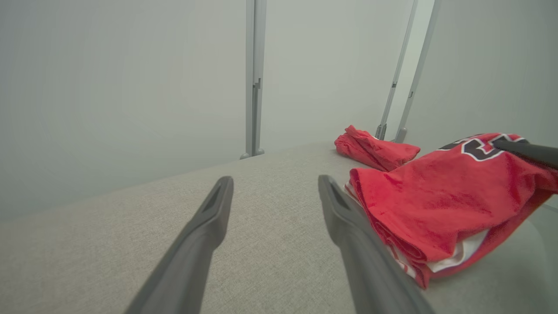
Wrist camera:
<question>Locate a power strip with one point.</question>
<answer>Not in the image</answer>
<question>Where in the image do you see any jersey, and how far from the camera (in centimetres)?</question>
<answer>(x=435, y=201), 24.4 cm</answer>
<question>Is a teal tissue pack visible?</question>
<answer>No</answer>
